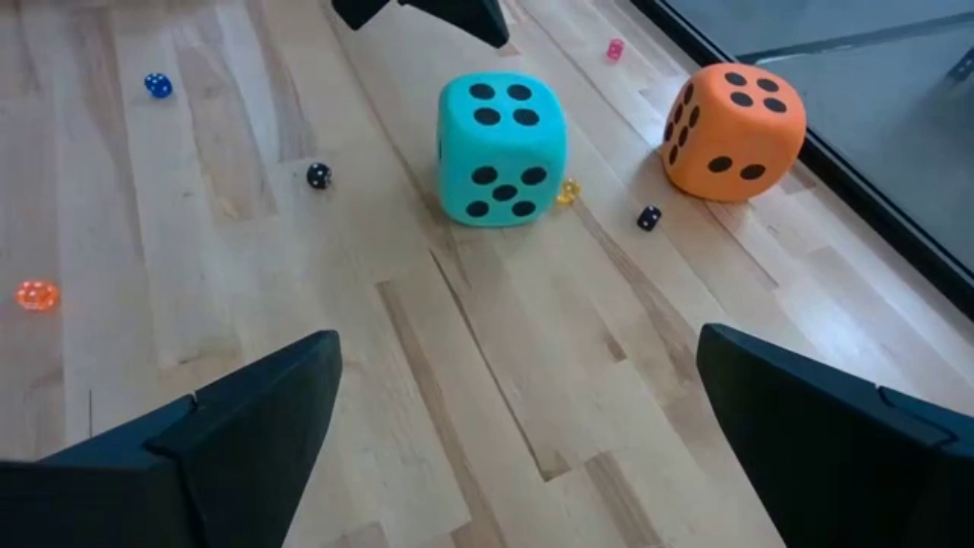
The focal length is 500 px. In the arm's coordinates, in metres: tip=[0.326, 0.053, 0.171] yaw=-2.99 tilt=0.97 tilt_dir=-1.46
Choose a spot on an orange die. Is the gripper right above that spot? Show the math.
Orange die: pixel (735, 122)
Where the gripper would land: (483, 508)
Error right in the image ≈ 0.177 m
Error up in the image ≈ 0.242 m
Image right, in the arm's axes = (cos(yaw), sin(yaw)) = (cos(-2.99), sin(-2.99)) = (-0.989, -0.151)
Image up, in the arm's axes = (-sin(yaw), cos(yaw)) = (0.151, -0.989)
Move = error right · image right + error up · image up = 0.177 · (-0.989, -0.151) + 0.242 · (0.151, -0.989) = (-0.139, -0.266) m
Goal = tip + move = (0.326, 0.053) + (-0.139, -0.266) = (0.187, -0.213) m
Length of the move = √((-0.139)² + (-0.266)²) = 0.300 m
Lined up (within 0.02 m)? 0.300 ≥ 0.02, so no
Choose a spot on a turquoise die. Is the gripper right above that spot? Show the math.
Turquoise die: pixel (502, 139)
Where the gripper would land: (483, 508)
Error right in the image ≈ 0.007 m
Error up in the image ≈ 0.189 m
Image right, in the arm's axes = (cos(yaw), sin(yaw)) = (cos(-2.99), sin(-2.99)) = (-0.989, -0.151)
Image up, in the arm's axes = (-sin(yaw), cos(yaw)) = (0.151, -0.989)
Move = error right · image right + error up · image up = 0.007 · (-0.989, -0.151) + 0.189 · (0.151, -0.989) = (0.022, -0.188) m
Goal = tip + move = (0.326, 0.053) + (0.022, -0.188) = (0.348, -0.135) m
Length of the move = √(0.022² + (-0.188)²) = 0.189 m
Lined up (within 0.02 m)? 0.189 ≥ 0.02, so no
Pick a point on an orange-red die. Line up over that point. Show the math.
Orange-red die: pixel (38, 294)
Where the gripper would land: (483, 508)
Error right in the image ≈ -0.262 m
Error up in the image ≈ 0.107 m
Image right, in the arm's axes = (cos(yaw), sin(yaw)) = (cos(-2.99), sin(-2.99)) = (-0.989, -0.151)
Image up, in the arm's axes = (-sin(yaw), cos(yaw)) = (0.151, -0.989)
Move = error right · image right + error up · image up = -0.262 · (-0.989, -0.151) + 0.107 · (0.151, -0.989) = (0.275, -0.066) m
Goal = tip + move = (0.326, 0.053) + (0.275, -0.066) = (0.601, -0.013) m
Length of the move = √(0.275² + (-0.066)²) = 0.283 m
Lined up to begin with (within 0.02 m)? 0.283 ≥ 0.02, so no
